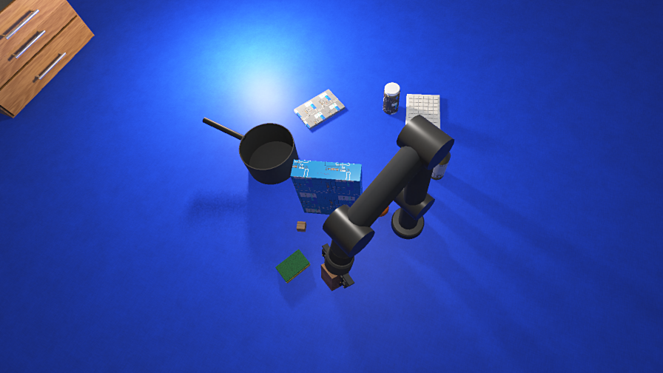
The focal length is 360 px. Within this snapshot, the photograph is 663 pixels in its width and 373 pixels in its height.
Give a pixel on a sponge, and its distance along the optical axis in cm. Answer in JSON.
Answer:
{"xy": [292, 266], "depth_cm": 117.3}

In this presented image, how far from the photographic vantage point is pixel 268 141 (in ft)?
4.682

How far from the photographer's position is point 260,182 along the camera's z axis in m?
1.355

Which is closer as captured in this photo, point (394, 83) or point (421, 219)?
point (421, 219)

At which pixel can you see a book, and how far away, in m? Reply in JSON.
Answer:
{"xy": [319, 109], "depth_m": 1.476}

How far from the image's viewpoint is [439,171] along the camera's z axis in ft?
4.074

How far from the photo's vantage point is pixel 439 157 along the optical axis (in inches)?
30.14

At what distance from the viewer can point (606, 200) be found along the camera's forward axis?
3.966 feet

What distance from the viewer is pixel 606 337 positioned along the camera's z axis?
1025 mm

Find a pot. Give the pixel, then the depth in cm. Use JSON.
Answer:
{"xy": [264, 151], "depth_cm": 141.4}

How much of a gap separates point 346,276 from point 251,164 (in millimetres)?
656

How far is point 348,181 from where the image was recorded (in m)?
1.031

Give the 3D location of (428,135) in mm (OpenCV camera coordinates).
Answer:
(196, -104, 737)

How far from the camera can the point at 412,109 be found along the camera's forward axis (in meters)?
1.430

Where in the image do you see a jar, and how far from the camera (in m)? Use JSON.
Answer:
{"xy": [391, 98], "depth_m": 1.359}

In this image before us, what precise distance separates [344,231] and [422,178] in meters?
0.232

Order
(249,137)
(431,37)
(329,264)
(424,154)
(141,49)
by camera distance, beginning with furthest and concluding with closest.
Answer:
(141,49) → (431,37) → (249,137) → (329,264) → (424,154)

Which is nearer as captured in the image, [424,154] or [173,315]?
[424,154]

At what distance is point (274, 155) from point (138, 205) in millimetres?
535

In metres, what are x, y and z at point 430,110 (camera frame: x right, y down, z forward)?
(0.387, -0.297, 1.422)

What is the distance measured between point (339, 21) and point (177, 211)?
1136 millimetres
